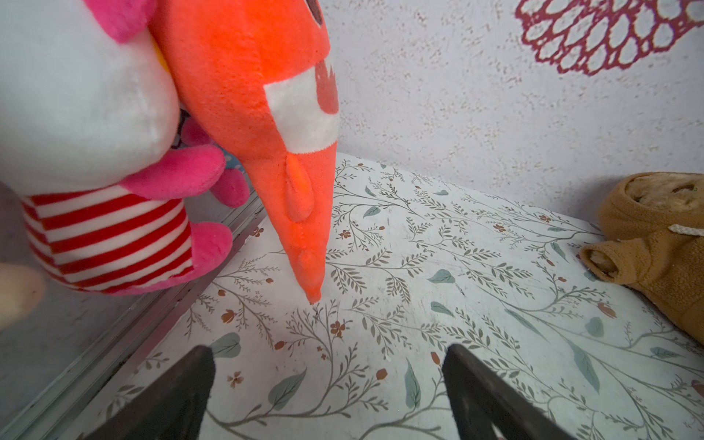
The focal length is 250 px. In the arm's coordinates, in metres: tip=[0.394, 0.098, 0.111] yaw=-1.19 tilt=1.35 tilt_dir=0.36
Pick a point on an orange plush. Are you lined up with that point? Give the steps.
Orange plush: at (244, 94)
Going straight down, the gripper lands at: (322, 430)
Offset right in the picture ≈ -0.045 m
Offset up in the picture ≈ 0.076 m
Picture right, in the arm's axes = (cos(yaw), sin(yaw)) = (cos(-1.19), sin(-1.19)) = (0.372, -0.928)
Picture up, in the arm's axes = (-sin(yaw), cos(yaw)) = (0.928, 0.372)
Move = offset right · picture right + offset up · picture up = -0.045 · (0.372, -0.928) + 0.076 · (0.928, 0.372) = (0.054, 0.070) m
New position = tip + move = (0.394, 0.098) + (0.054, 0.070) = (0.448, 0.168) m
Length of the move = √(0.054² + 0.070²) = 0.088 m
Lined up (within 0.02 m)? 0.088 ≥ 0.02, so no
